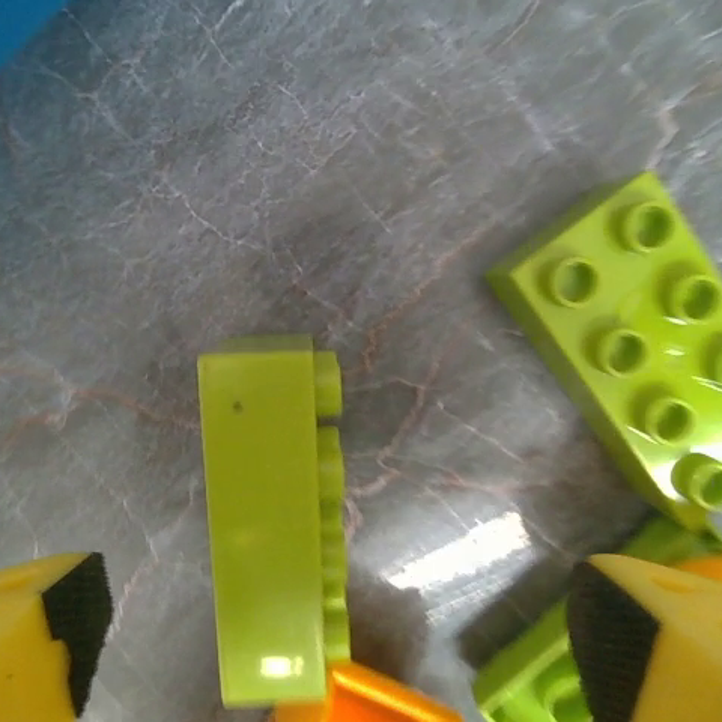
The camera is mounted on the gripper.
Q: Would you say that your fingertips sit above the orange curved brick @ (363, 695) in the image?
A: yes
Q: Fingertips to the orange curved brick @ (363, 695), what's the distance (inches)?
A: 1.5 inches
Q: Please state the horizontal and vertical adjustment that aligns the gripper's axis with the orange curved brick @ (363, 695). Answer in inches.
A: 0.2 inches to the right; 1.4 inches down
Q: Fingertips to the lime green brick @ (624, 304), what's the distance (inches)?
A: 2.8 inches
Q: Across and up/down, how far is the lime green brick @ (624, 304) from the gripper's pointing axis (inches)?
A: 2.1 inches to the right; 1.3 inches up
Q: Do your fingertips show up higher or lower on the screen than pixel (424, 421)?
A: lower
